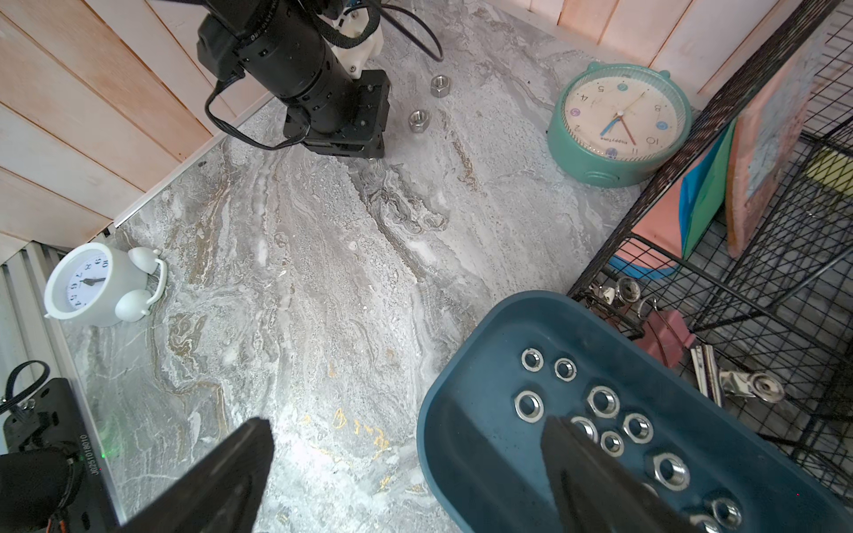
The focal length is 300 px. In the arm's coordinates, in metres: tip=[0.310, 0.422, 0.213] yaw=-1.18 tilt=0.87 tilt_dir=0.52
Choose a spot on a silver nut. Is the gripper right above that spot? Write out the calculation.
Silver nut: at (440, 85)
Where the gripper would land: (443, 410)
Offset right in the image: about 0.009 m
Offset up in the image: about 0.369 m
Image right, in the arm's axes = (cos(yaw), sin(yaw)) = (cos(-1.18), sin(-1.18)) = (0.381, -0.925)
Image up, in the arm's axes = (-sin(yaw), cos(yaw)) = (0.925, 0.381)
Move = offset right * image right + offset up * image up = 0.009 * (0.381, -0.925) + 0.369 * (0.925, 0.381) = (0.345, 0.132) m
Target = tip + move = (0.310, 0.422) + (0.345, 0.132) = (0.655, 0.554) m
Distance to move = sqrt(0.345^2 + 0.132^2) = 0.369 m
Lined up (within 0.02 m)? 0.369 >= 0.02, so no
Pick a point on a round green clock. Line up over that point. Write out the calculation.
Round green clock: at (623, 119)
Where the gripper would land: (443, 410)
Offset right in the image: about 0.199 m
Offset up in the image: about 0.259 m
Image right, in the arm's axes = (cos(yaw), sin(yaw)) = (cos(-1.18), sin(-1.18)) = (0.381, -0.925)
Image up, in the arm's axes = (-sin(yaw), cos(yaw)) = (0.925, 0.381)
Move = offset right * image right + offset up * image up = 0.199 * (0.381, -0.925) + 0.259 * (0.925, 0.381) = (0.315, -0.085) m
Target = tip + move = (0.310, 0.422) + (0.315, -0.085) = (0.625, 0.337) m
Distance to move = sqrt(0.315^2 + (-0.085)^2) = 0.326 m
Lined up to begin with (within 0.02 m)? 0.326 >= 0.02, so no
